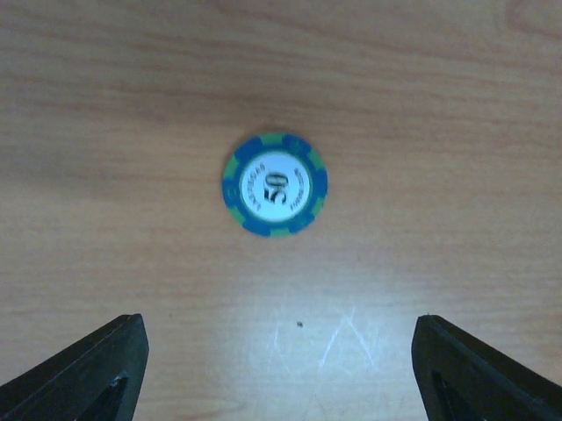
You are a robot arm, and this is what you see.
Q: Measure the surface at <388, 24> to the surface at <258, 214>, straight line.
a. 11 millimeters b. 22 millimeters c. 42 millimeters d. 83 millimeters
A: d.
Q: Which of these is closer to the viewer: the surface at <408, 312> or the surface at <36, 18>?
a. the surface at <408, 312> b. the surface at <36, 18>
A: b.
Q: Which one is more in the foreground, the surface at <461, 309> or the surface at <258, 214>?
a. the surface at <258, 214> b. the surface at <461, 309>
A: a.
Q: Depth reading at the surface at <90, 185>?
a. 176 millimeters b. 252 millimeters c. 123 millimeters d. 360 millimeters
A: c.
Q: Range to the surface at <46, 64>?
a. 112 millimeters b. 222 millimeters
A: a.
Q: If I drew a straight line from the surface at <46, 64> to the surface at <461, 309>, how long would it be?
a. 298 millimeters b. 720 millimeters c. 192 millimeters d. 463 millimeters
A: c.
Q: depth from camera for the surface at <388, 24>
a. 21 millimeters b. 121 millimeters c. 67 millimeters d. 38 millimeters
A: b.
